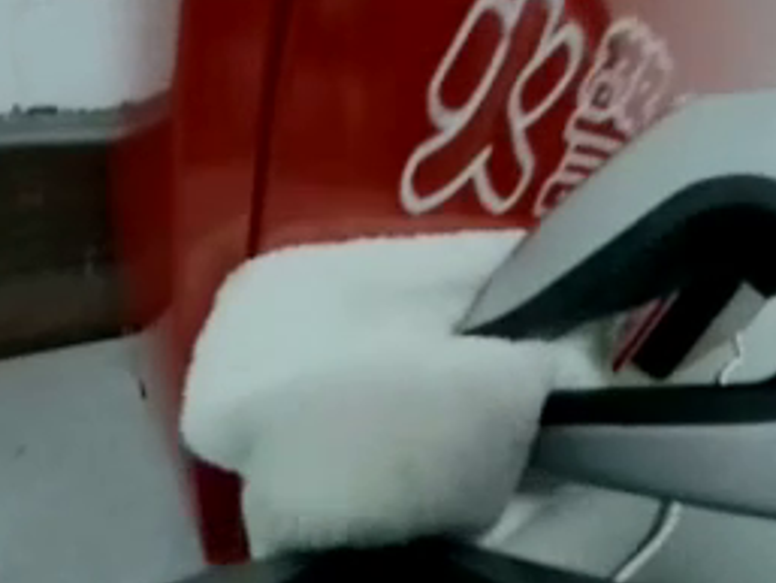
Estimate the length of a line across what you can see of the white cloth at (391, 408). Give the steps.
Real size ≈ 6.8 cm
Edges: (372, 239), (406, 539)
Size in the image = sqrt((406 - 372)^2 + (539 - 239)^2) = 302 px
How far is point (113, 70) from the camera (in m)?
0.220
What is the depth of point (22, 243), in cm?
22.6
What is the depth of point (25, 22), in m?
0.183
